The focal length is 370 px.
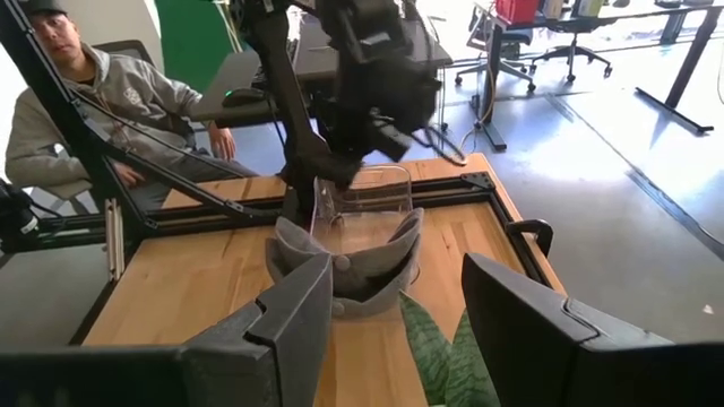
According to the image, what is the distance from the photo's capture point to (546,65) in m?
3.732

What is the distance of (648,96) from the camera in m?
3.012

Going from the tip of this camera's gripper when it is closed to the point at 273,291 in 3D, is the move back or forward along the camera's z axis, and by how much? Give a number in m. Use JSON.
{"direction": "back", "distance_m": 0.032}

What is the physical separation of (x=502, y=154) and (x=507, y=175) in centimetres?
27.1

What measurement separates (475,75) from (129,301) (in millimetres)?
3597

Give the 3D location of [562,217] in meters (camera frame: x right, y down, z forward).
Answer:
(1.076, 0.069, 2.003)

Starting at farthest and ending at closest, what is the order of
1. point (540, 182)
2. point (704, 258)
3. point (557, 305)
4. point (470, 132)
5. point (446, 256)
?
point (470, 132), point (540, 182), point (704, 258), point (446, 256), point (557, 305)

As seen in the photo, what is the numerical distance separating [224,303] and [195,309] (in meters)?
0.049

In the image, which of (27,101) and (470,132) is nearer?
(27,101)

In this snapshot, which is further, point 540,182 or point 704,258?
point 540,182

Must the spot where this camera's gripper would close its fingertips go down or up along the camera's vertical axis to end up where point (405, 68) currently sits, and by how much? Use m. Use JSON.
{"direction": "up", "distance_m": 0.164}

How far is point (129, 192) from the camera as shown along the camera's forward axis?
27.87 inches

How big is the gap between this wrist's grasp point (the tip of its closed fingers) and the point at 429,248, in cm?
58.4

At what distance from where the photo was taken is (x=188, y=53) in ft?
9.465

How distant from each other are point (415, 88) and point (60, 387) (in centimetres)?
39.3

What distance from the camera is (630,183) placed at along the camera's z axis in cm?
217.2

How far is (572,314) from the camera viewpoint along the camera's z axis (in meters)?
0.067

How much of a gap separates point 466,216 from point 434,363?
45.0 cm

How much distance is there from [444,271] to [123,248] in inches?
24.26

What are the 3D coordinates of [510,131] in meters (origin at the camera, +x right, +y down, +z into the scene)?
(1.096, -0.563, 2.790)

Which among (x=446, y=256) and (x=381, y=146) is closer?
(x=381, y=146)

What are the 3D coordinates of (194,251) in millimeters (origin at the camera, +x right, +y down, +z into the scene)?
(-345, 92, 723)

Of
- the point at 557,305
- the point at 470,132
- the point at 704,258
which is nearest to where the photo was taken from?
the point at 557,305

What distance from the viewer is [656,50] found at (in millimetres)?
3662

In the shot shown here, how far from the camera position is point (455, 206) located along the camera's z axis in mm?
771

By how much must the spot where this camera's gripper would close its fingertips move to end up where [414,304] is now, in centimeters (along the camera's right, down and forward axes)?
(3.4, 7.6, 23.6)

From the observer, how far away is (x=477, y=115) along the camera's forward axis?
2972 mm
